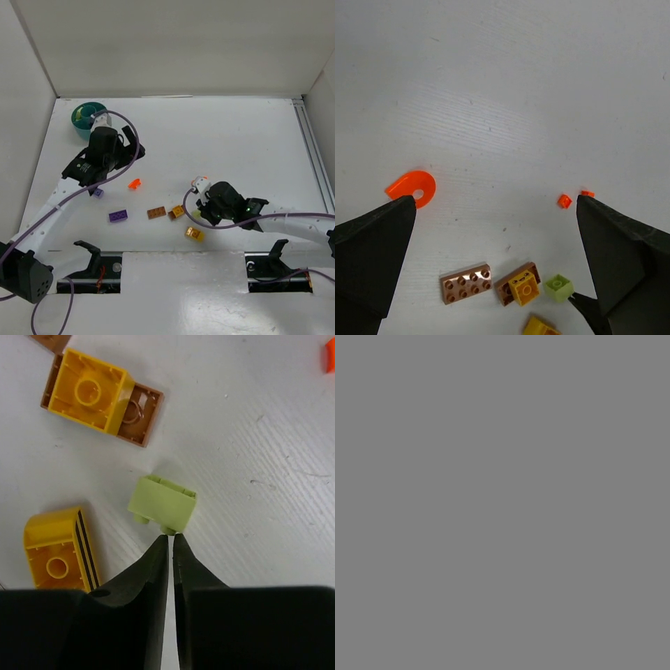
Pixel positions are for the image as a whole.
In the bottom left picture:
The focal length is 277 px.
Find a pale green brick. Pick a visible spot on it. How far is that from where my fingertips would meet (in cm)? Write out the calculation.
Where the fingertips would meet: at (171, 540), depth ≈ 14.9 cm
Pale green brick: at (163, 502), depth ≈ 14.0 cm
Forward = object depth − fingertip depth = 14.0 − 14.9 = -0.9 cm
Right of the fingertips ≈ -0.4 cm
Down from the fingertips ≈ -2.0 cm
Distance = √(forward² + right² + down²) = √((-0.9)² + (-0.4)² + (-2.0)²) = 2.2 cm
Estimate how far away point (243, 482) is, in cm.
16.6
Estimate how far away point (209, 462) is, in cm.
16.6
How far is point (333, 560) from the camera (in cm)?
17.0
